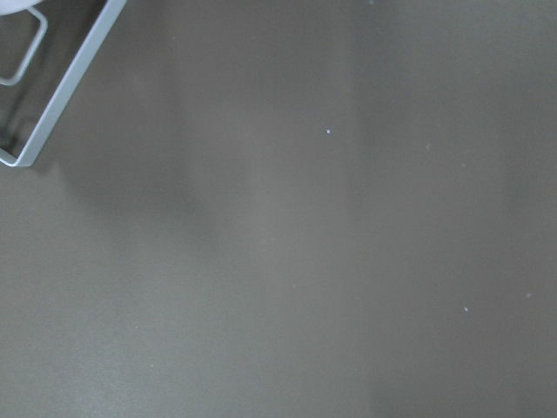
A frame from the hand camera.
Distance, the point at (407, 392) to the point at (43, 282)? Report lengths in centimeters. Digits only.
24.8
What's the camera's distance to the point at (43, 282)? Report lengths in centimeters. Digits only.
26.6
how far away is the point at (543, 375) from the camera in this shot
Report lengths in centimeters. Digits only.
25.6
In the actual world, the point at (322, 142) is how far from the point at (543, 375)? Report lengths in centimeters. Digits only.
20.4
